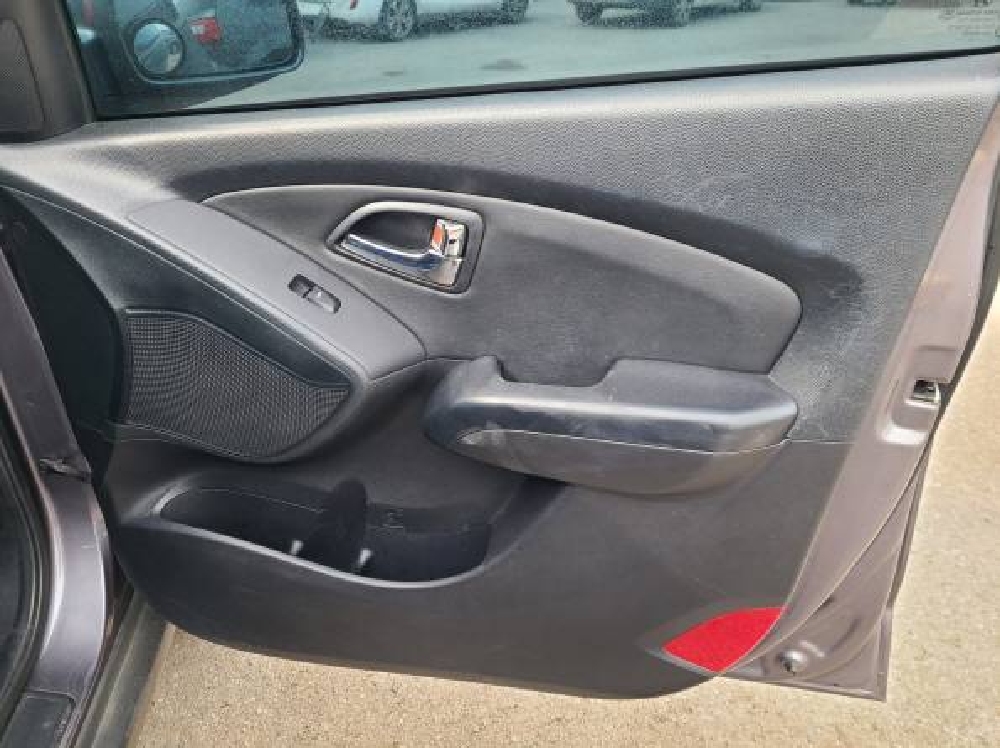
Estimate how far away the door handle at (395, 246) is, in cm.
74.0
